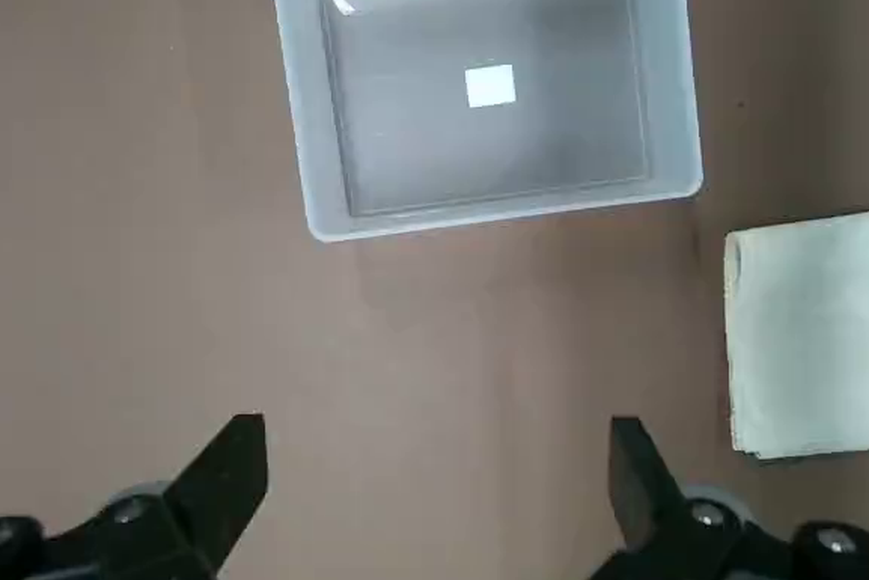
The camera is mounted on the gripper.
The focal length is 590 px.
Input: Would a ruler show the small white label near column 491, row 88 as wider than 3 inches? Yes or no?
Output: No.
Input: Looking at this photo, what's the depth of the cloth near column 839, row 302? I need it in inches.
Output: 22 inches.
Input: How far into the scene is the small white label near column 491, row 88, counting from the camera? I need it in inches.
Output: 22 inches.
